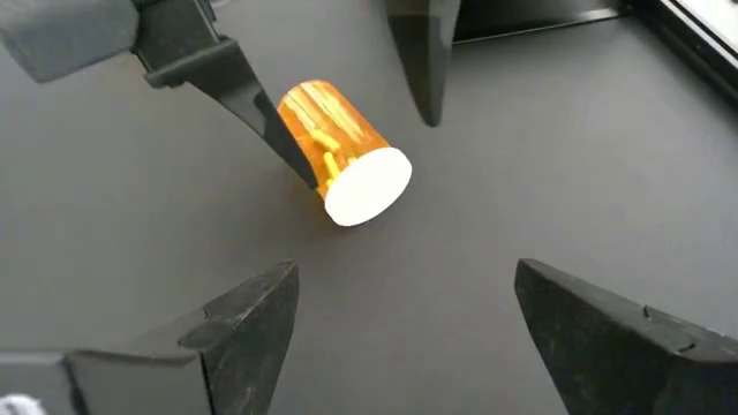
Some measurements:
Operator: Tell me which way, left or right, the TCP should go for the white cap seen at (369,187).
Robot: Aligning the TCP with the white cap seen at (369,187) requires a shift to the left.
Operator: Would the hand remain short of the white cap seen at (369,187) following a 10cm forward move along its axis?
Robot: No
